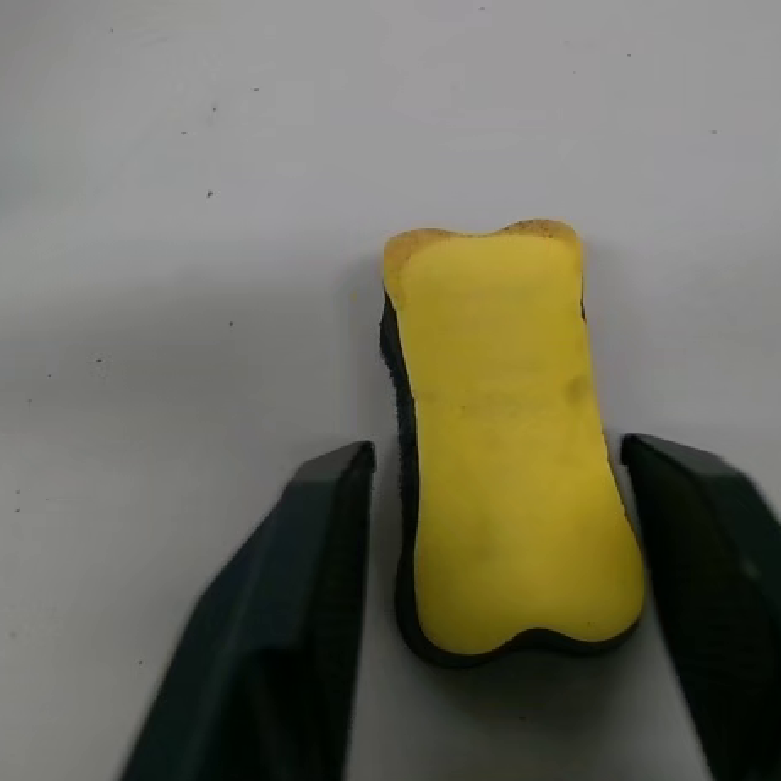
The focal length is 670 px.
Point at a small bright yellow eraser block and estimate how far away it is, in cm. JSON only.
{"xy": [523, 557], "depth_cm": 8.8}
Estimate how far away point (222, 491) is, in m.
0.111
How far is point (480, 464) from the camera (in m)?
0.094
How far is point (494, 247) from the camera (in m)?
0.108
